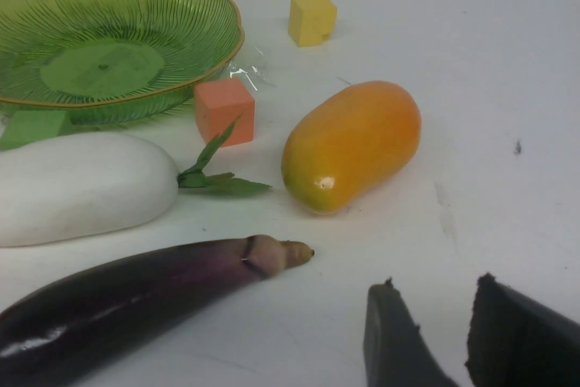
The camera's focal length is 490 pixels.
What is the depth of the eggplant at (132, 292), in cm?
22.0
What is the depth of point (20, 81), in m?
0.409
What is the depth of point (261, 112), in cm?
38.9
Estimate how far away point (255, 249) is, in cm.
24.8
